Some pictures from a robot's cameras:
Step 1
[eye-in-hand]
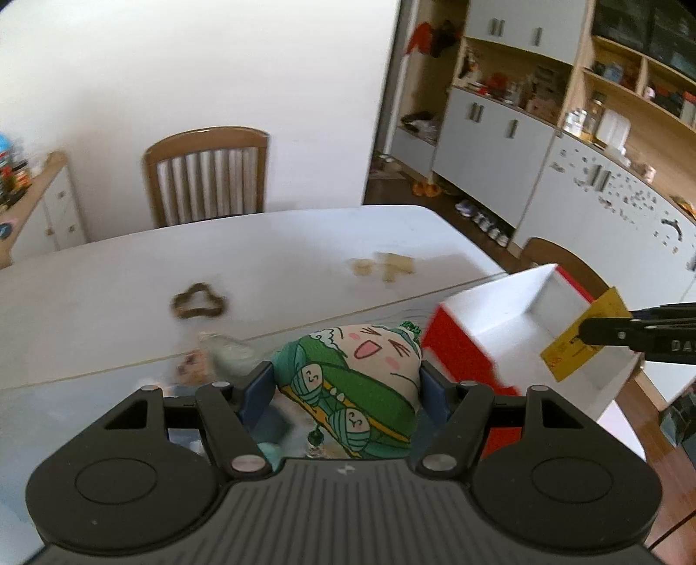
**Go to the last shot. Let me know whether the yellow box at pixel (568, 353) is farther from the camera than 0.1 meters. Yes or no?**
yes

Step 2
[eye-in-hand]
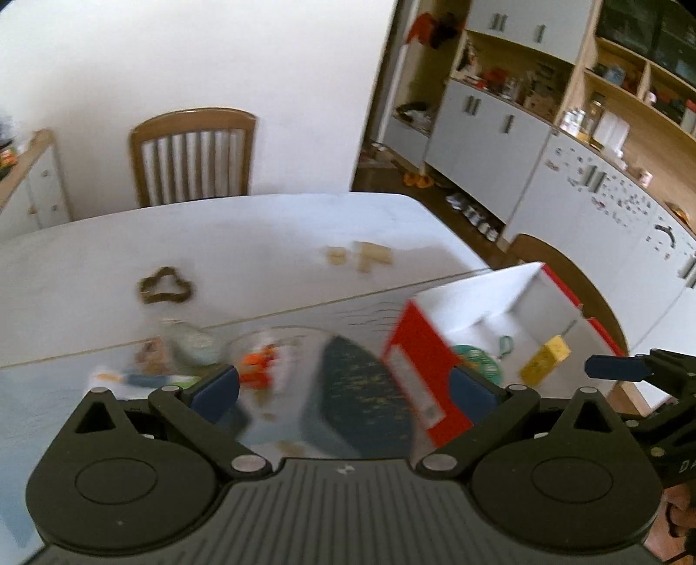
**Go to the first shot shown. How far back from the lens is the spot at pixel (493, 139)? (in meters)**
2.03 meters.

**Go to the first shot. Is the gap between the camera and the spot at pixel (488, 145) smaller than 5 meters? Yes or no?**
yes

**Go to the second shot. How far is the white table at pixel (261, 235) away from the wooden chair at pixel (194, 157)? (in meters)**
Estimated: 0.78 meters.

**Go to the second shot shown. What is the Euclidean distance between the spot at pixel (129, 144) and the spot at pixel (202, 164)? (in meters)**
I'd say 0.31 meters.

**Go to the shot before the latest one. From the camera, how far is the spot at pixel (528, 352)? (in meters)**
Around 0.45 meters.

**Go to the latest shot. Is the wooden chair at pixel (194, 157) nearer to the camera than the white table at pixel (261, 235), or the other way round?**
The white table is nearer the lens.

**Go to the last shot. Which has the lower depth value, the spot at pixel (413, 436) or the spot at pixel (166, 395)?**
The spot at pixel (166, 395) is nearer.

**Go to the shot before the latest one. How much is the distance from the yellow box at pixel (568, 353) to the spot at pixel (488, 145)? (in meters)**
The distance is about 2.37 meters.

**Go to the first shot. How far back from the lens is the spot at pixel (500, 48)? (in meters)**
Somewhere near 1.78 meters.

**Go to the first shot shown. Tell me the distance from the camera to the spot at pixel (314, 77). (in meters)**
Looks like 1.07 meters.

